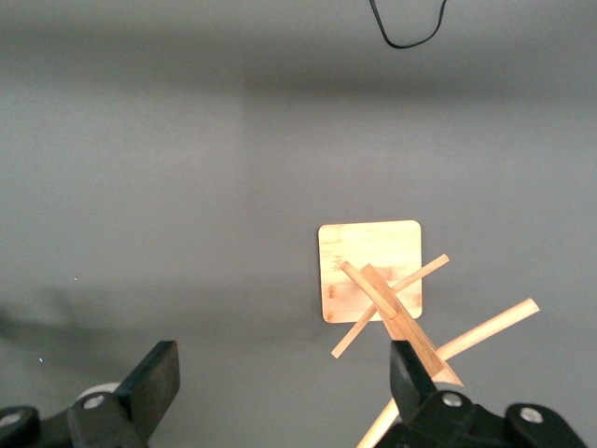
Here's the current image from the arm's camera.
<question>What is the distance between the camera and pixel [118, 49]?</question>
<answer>0.555 m</answer>
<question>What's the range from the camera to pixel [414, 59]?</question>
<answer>0.549 m</answer>
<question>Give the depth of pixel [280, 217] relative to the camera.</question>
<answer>0.577 m</answer>
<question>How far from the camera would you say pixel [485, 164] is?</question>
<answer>0.563 m</answer>
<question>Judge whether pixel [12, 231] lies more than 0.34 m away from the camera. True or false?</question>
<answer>true</answer>
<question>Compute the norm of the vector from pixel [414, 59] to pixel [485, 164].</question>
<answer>0.197 m</answer>
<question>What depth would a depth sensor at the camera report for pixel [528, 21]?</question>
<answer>0.540 m</answer>
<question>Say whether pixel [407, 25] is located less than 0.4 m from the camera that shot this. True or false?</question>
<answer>false</answer>
